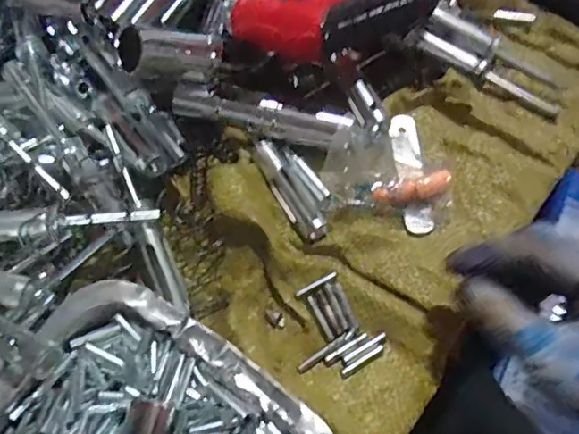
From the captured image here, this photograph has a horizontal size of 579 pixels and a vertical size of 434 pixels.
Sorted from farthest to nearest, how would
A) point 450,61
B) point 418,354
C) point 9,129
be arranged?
point 450,61 > point 9,129 > point 418,354

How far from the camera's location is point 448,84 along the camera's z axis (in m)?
0.377

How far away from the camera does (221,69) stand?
347 mm

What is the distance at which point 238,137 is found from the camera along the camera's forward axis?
1.225 feet

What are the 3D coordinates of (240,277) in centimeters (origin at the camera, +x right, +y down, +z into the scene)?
(-3.0, 3.7, 33.2)

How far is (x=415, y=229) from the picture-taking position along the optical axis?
341 mm

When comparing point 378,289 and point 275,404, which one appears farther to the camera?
point 378,289

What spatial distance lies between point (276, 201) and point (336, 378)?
0.379 ft

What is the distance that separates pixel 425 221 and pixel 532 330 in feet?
0.333

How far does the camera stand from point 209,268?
0.340m

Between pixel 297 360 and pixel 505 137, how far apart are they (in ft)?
0.651

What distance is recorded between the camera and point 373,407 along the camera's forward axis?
299 mm

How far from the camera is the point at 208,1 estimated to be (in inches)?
15.04

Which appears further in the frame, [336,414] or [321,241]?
[321,241]

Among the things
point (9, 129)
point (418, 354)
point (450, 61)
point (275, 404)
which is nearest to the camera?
point (275, 404)

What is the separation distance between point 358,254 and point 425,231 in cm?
4.7

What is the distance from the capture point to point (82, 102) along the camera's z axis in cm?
36.7

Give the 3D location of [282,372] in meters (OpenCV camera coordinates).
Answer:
(-0.004, 0.087, 0.300)

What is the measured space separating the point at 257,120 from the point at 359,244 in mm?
107

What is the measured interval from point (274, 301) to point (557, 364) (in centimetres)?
15.5

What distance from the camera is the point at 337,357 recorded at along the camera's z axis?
1.014 ft

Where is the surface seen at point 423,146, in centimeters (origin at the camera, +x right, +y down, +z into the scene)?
(9.2, -4.8, 36.8)

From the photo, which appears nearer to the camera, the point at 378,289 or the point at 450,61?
the point at 378,289
